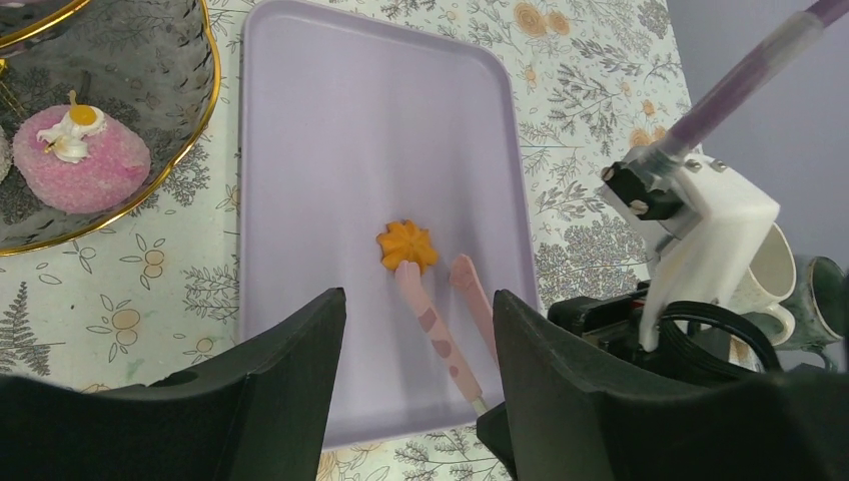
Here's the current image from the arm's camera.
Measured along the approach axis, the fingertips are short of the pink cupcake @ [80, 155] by 8.0cm.
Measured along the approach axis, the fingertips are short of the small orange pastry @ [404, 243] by 12.0cm.
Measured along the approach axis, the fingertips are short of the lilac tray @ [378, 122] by 20.3cm.
